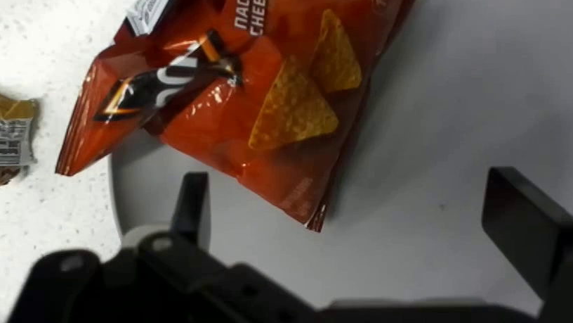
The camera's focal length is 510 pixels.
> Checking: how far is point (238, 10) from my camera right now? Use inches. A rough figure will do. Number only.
7
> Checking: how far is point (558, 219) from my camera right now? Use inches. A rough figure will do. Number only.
5
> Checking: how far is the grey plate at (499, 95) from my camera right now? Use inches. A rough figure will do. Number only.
10
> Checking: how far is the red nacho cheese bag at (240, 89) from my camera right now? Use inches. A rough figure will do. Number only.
8
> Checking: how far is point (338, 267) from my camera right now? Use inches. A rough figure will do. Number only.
11
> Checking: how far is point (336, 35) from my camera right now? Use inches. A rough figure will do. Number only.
8
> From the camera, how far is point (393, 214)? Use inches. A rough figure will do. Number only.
11
